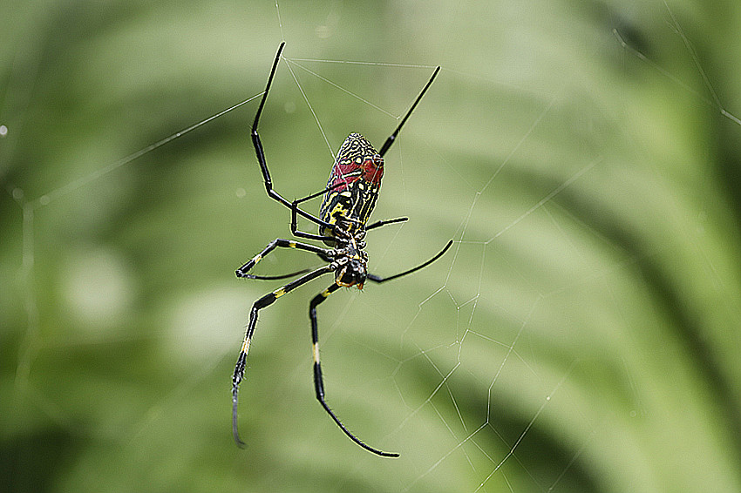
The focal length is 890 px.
As far as I can tell, point column 279, row 150 is 23.7cm from the camera.
Measured from the camera, the spider located at column 333, row 233 is 17.6cm away.
The estimated depth of point column 632, row 420 from the camera is 22.9cm.
Point column 582, row 292 sits 23.3cm from the camera.
Along the camera's viewing axis, point column 377, row 99 is 22.1cm out.
